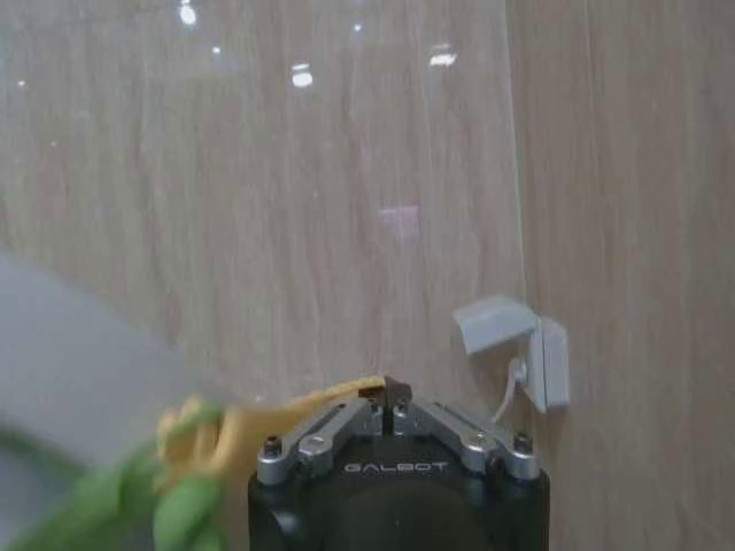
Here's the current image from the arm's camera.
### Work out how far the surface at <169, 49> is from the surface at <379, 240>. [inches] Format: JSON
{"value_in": 16.0}

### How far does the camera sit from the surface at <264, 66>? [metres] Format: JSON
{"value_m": 0.583}

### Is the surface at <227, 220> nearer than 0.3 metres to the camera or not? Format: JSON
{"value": false}

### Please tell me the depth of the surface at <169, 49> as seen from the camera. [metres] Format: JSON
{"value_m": 0.592}

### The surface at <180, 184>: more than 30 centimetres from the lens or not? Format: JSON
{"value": true}

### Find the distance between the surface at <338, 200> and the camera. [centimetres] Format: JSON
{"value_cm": 58.9}

